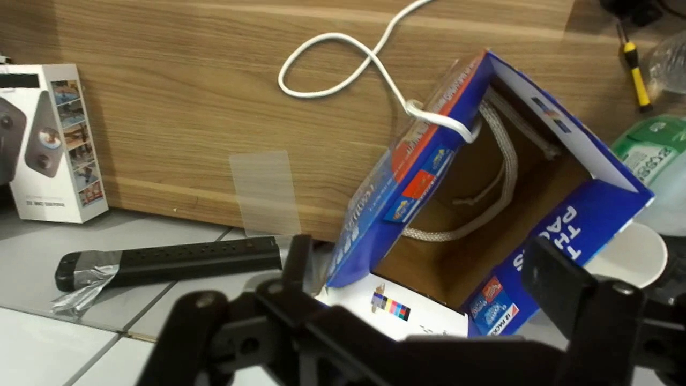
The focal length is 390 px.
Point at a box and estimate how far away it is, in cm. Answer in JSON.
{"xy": [49, 156], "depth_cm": 57.5}
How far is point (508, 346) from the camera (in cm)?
9.4
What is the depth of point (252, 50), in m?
0.534
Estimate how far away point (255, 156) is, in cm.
58.6
